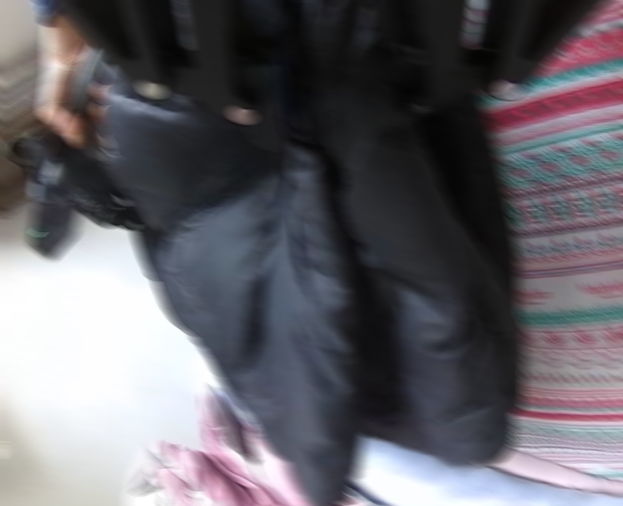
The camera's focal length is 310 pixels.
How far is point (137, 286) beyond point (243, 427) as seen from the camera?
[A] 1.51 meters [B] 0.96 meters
B
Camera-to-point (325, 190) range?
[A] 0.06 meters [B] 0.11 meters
B
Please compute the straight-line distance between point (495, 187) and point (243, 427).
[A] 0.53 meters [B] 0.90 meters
A
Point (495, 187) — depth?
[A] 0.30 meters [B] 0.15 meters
B
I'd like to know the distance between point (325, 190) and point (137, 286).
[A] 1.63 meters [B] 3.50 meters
A
